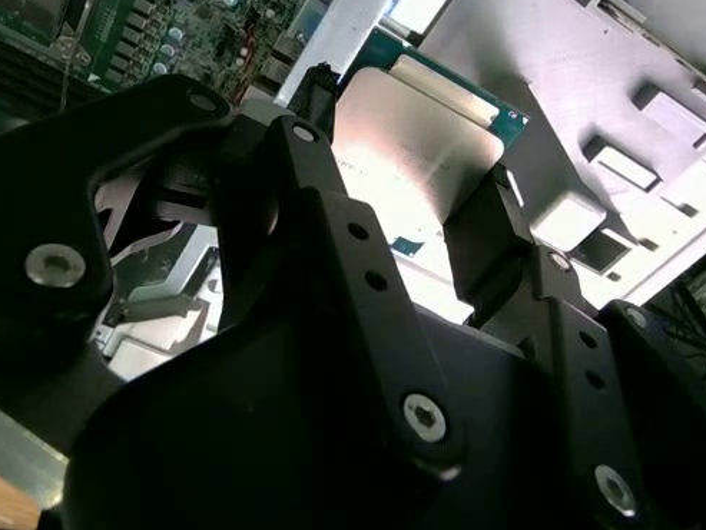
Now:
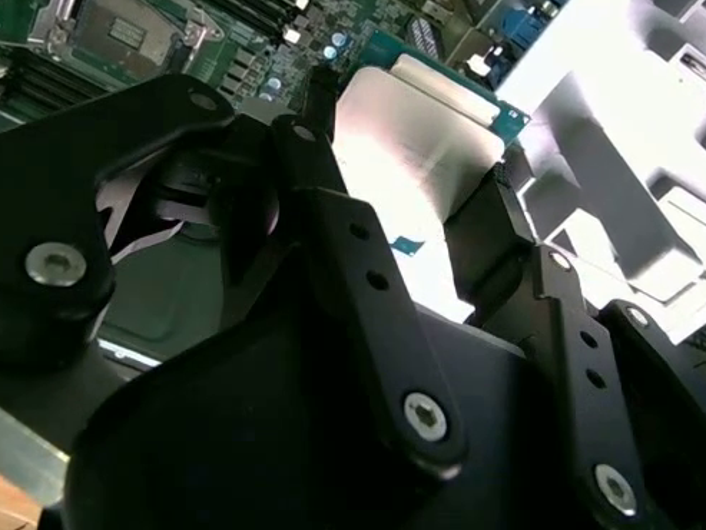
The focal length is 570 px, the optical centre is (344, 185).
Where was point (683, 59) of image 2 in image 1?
[601, 4]
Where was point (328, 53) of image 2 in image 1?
[228, 0]
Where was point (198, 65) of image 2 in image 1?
[97, 14]
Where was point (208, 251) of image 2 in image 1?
hidden
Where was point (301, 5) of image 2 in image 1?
out of view
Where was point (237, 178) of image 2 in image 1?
on the gripper
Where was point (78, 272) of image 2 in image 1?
on the gripper
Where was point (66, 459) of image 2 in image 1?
on the gripper
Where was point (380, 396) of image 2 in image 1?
on the gripper
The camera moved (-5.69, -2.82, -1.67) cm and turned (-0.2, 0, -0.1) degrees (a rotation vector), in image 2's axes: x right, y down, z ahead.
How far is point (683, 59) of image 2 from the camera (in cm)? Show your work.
In image 1: (601, 4)
Lens distortion: small
Corrected for the turn = (601, 4) rotated by (0.2, 0, 0.1) degrees = (602, 2)
Disparity in x = 602 - 683 = -81 px
Pixels from centre = 602 - 344 = 258 px
Depth = (focal length * move right - pixels from centre * move ahead) / disparity = (570 * (-5.69) - 258 * (-1.67)) / (-81) = (-3243.3 - (-430.86)) / (-81) = -2812.44 / (-81) = 34.7 cm
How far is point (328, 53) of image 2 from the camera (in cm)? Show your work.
In image 1: (228, 0)
Lens distortion: small
Corrected for the turn = (228, 0) rotated by (0.2, 0, 0.1) degrees = (228, -2)
Disparity in x = 228 - 328 = -100 px
Pixels from centre = 228 - 344 = -116 px
Depth = (focal length * move right - pixels from centre * move ahead) / disparity = (570 * (-5.69) - (-116) * (-1.67)) / (-100) = (-3243.3 - 193.72) / (-100) = -3437.02 / (-100) = 34.4 cm
